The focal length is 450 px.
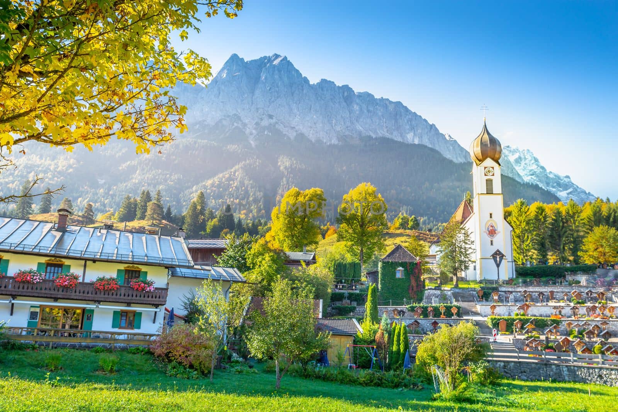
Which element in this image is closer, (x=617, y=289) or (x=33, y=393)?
(x=33, y=393)

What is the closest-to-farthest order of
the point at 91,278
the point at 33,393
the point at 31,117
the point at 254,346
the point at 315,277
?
the point at 31,117 < the point at 33,393 < the point at 254,346 < the point at 91,278 < the point at 315,277

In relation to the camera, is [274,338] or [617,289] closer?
[274,338]

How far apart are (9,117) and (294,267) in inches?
1643

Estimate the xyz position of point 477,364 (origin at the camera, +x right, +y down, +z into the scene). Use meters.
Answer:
(8.72, 8.21, 23.12)

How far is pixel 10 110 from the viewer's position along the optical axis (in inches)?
167

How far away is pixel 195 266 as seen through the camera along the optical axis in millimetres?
31578

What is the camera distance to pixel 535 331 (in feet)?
111

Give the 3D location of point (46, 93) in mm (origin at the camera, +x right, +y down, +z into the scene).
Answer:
(-2335, -1004, 3980)

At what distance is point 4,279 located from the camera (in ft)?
68.5

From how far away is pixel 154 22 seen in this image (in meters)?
4.58

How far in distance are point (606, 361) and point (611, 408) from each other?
8.86m

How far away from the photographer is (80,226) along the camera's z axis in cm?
2767

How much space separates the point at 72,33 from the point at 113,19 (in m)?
0.43

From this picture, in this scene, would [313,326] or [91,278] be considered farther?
[91,278]

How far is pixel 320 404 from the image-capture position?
553 inches

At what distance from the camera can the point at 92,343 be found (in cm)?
1970

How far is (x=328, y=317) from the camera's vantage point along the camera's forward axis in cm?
3756

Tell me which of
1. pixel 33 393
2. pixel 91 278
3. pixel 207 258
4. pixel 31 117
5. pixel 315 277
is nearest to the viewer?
pixel 31 117

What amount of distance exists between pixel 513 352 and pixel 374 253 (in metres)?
32.9

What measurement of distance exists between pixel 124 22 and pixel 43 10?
0.73 m

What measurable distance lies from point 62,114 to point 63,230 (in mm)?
24184

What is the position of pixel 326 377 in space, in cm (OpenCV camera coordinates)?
(84, 833, 2173)
